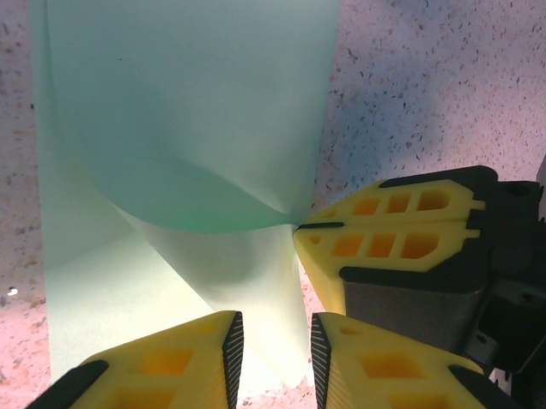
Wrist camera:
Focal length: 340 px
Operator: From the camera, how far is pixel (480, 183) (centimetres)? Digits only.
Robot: 10.4
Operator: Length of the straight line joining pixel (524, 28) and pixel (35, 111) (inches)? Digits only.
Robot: 10.2
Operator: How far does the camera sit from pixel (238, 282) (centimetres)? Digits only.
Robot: 13.4
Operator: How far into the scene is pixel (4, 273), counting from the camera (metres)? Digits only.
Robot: 0.092
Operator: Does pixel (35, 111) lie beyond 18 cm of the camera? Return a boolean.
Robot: false
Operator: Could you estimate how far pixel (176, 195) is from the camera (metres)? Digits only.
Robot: 0.113
